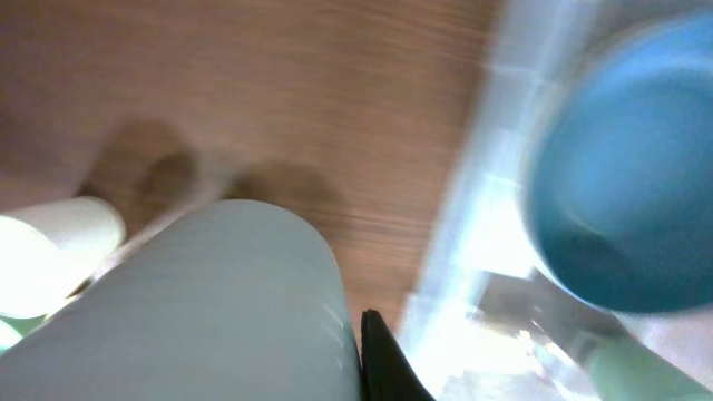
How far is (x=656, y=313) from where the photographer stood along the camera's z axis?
0.26 metres

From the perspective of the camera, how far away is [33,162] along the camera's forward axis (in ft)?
1.02

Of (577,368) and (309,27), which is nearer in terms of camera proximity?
(309,27)

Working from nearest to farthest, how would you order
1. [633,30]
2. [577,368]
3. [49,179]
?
[633,30]
[49,179]
[577,368]

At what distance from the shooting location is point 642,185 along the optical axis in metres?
0.28

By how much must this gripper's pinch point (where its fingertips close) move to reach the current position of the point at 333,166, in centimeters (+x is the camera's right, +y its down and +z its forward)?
(-1.9, -6.3, 21.2)

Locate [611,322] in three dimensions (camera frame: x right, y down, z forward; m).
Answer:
(0.243, 0.116, 0.344)

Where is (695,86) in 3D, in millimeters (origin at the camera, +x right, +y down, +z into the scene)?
(230, -79, 244)

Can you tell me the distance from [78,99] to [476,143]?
33.1 cm

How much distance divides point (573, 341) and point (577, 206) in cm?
15.1

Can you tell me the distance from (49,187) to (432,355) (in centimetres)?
39.0

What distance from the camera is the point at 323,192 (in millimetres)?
314

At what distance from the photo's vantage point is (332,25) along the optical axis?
0.28m

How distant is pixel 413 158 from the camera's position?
0.996 feet

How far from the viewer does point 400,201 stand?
0.32 meters

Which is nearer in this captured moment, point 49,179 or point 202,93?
point 202,93

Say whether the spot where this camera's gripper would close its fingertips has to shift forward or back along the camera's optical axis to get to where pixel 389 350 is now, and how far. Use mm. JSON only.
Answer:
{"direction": "back", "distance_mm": 25}

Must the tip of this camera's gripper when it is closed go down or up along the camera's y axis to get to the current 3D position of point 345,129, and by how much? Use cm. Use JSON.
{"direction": "up", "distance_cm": 9.3}

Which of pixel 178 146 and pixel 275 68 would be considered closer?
pixel 275 68

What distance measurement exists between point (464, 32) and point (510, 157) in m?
0.11

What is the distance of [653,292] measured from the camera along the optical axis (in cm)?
27.4

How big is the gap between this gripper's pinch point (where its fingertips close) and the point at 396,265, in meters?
0.24

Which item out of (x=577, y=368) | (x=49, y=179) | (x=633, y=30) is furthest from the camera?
(x=577, y=368)

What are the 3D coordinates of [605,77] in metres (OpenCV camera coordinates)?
(0.167, -0.084, 0.242)

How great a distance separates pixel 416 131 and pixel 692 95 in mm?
191

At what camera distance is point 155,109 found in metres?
0.30

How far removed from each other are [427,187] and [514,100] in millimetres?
97
